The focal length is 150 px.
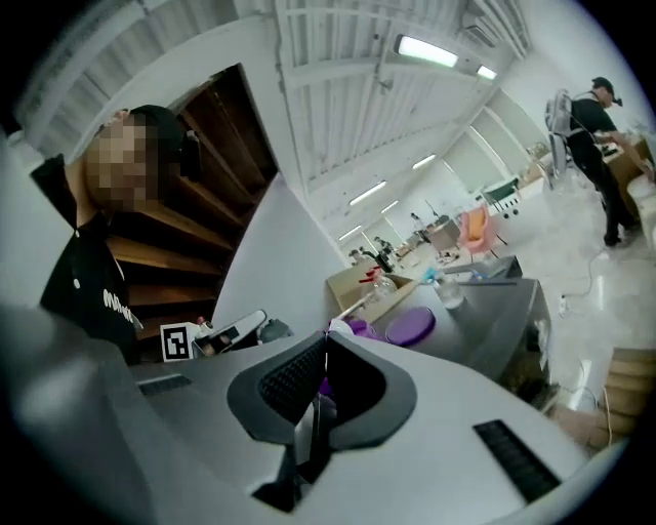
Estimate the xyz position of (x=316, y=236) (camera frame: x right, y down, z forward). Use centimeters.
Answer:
(-13.6, -23.5, 168.3)

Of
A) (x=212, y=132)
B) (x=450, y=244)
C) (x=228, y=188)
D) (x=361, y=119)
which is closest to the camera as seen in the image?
(x=212, y=132)

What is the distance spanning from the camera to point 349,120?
1.639m

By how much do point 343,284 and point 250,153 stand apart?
161.3cm

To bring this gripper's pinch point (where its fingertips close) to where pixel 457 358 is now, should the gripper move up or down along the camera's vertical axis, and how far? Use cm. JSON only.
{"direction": "down", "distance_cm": 14.9}

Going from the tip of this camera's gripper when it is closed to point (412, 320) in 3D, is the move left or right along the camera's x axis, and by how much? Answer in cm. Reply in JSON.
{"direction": "right", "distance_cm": 27.4}

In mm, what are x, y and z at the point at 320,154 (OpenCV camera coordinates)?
(-118, -1474, 1968)

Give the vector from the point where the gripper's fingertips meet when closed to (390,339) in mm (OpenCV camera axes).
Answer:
(195, 199, 318)

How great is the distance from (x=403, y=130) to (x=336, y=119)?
1932mm

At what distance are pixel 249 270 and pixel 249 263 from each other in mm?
76

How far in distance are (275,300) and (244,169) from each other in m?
1.325

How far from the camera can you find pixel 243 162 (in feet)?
3.805

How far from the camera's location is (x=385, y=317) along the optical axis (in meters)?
0.613

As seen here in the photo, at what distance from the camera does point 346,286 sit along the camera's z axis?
1.490m

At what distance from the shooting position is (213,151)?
81.8 centimetres

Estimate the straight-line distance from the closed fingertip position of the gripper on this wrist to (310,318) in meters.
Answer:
1.546

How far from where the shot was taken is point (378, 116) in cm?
180.5

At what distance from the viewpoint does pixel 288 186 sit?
1821 mm

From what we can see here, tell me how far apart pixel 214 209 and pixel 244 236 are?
50.9 cm

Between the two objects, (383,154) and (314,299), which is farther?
(383,154)

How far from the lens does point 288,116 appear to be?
990 millimetres

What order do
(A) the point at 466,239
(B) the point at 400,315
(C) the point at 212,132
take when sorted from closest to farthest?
(B) the point at 400,315
(C) the point at 212,132
(A) the point at 466,239

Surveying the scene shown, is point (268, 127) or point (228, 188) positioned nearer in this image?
point (268, 127)

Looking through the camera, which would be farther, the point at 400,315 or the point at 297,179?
the point at 297,179

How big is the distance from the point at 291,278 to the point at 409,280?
3.625ft

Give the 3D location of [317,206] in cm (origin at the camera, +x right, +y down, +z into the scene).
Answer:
(-24.5, -110.2, 323.5)

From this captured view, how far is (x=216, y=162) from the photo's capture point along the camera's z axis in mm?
869
